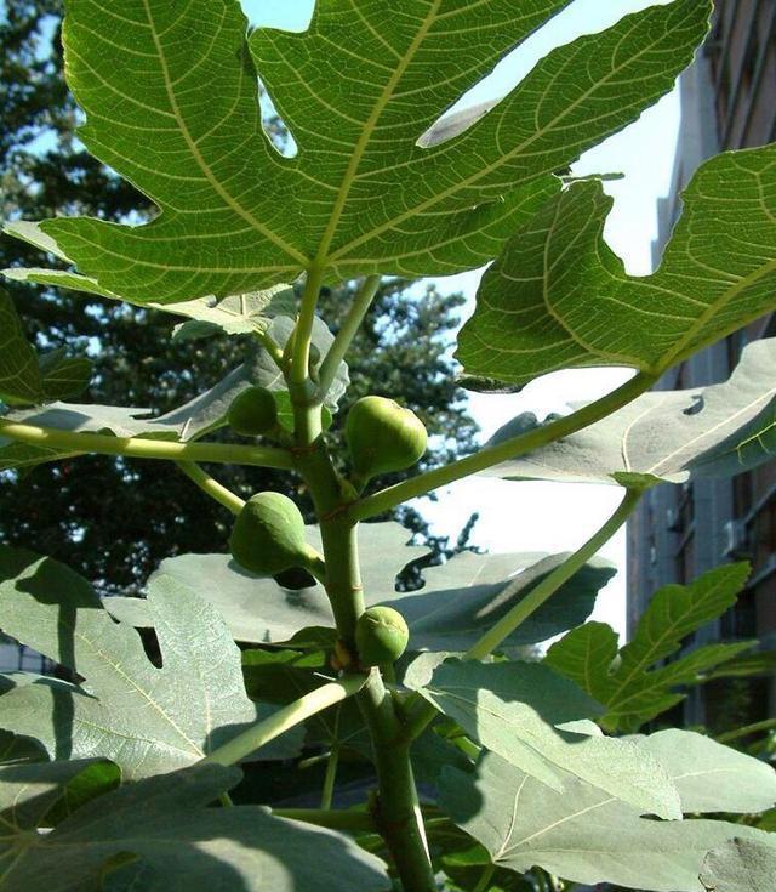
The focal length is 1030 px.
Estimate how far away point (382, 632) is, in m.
0.547
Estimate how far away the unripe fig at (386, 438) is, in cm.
58.1
